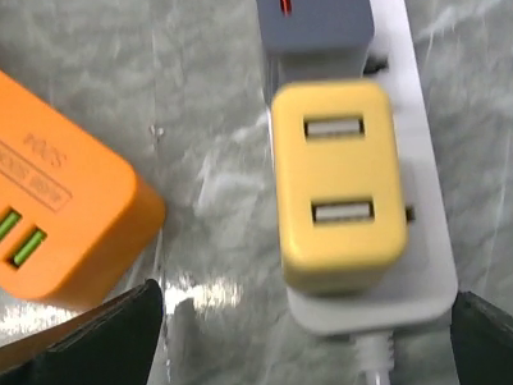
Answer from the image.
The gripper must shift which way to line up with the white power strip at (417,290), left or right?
right
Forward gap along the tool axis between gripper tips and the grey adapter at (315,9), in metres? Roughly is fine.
roughly 0.04 m
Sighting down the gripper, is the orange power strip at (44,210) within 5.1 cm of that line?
no
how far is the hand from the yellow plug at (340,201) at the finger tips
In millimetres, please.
roughly 56 mm
